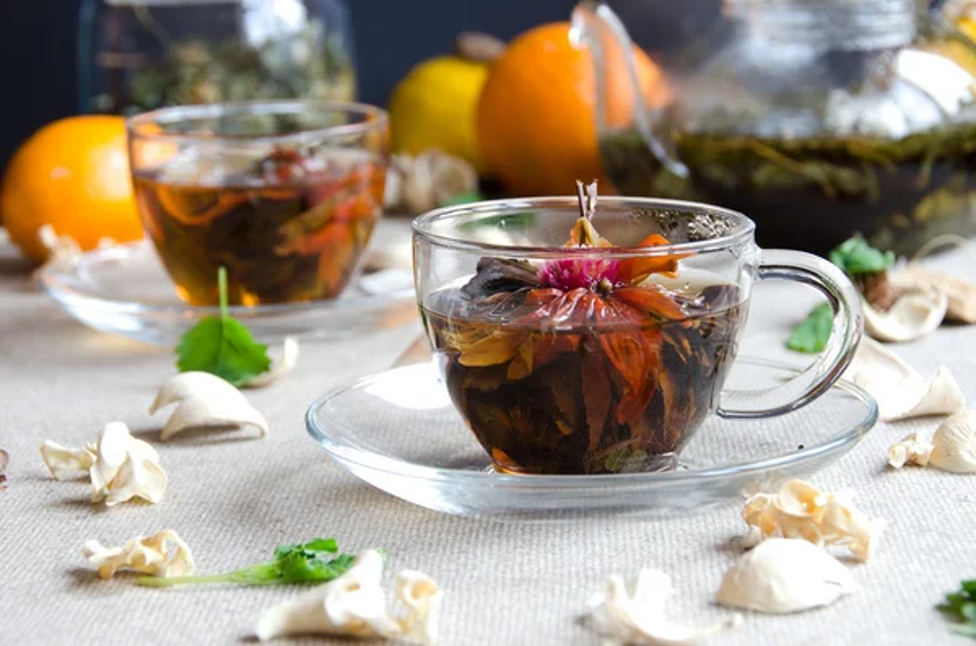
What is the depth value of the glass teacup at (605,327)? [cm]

Its depth is about 46.7 cm.

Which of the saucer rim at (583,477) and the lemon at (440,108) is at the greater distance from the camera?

The lemon.

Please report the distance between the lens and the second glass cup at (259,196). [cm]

63.5 cm.

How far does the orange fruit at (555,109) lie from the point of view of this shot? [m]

The camera is 0.809 m from the orange fruit at (555,109).

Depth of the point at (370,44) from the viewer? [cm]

The point at (370,44) sits about 116.0 cm away.

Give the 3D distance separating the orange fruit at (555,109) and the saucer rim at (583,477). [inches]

Estimated: 15.0 in.

